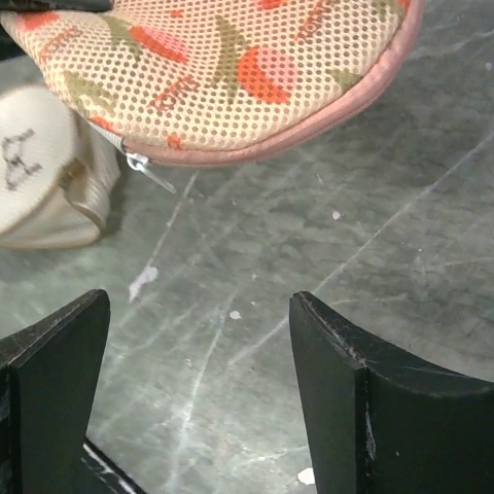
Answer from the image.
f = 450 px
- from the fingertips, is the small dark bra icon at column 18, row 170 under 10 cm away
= no
